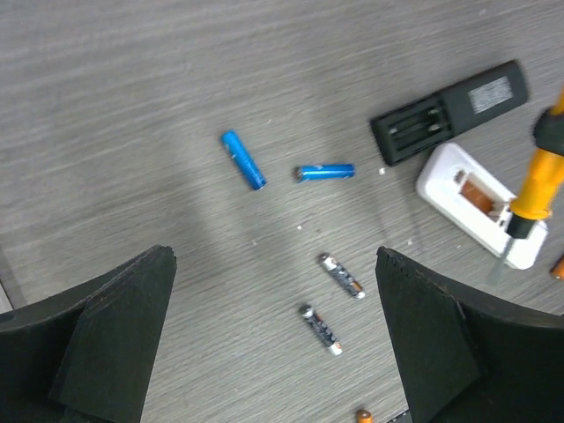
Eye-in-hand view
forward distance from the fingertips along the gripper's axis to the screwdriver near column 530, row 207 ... 3.2 centimeters
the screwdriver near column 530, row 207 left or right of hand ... Right
